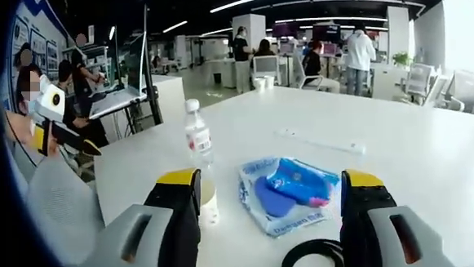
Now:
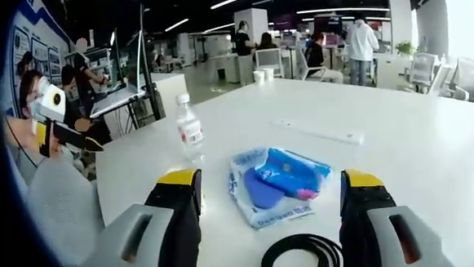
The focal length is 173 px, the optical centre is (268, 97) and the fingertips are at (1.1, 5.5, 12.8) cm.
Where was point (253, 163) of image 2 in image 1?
[263, 172]
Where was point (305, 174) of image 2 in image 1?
[315, 182]
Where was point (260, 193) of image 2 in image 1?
[272, 202]
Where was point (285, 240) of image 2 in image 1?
[301, 246]
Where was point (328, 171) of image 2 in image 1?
[337, 180]
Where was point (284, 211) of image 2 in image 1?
[298, 219]
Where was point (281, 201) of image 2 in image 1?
[292, 209]
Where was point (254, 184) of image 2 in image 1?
[265, 193]
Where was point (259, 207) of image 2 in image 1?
[272, 215]
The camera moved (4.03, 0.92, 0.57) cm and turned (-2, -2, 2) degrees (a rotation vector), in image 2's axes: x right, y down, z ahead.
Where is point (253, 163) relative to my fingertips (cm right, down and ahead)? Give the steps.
Match in image 1: (263, 172)
Lens distortion: small
Corrected for the turn = (263, 172) rotated by (2, 2, -2) degrees = (272, 165)
Parallax in x = 272 - 253 = 19 px
Pixels from centre = 272 - 268 = 4 px
Depth = (focal length * move right - pixels from centre * move ahead) / parallax = (173 * 4.03 - 4 * 0.57) / 19 = (697.19 - 2.28) / 19 = 694.91 / 19 = 36.6 cm
Right of the camera ≈ -3.5 cm
Down from the camera ≈ 14.9 cm
From the fingertips = (right, down, depth) - fingertips = (-3.5, 14.9, 36.6) - (1.1, 5.5, 12.8) = (-4.6, 9.4, 23.8) cm
Between the fingers? no
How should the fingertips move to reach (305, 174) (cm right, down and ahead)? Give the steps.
Match in image 1: (315, 182)
Lens distortion: too large to triangulate
Depth ≈ 30.0 cm
Right of the camera ≈ 7.0 cm
Down from the camera ≈ 14.7 cm
From the fingertips = (right, down, depth) - fingertips = (7.0, 14.7, 30.0) - (1.1, 5.5, 12.8) = (5.9, 9.2, 17.2) cm
Between the fingers? no
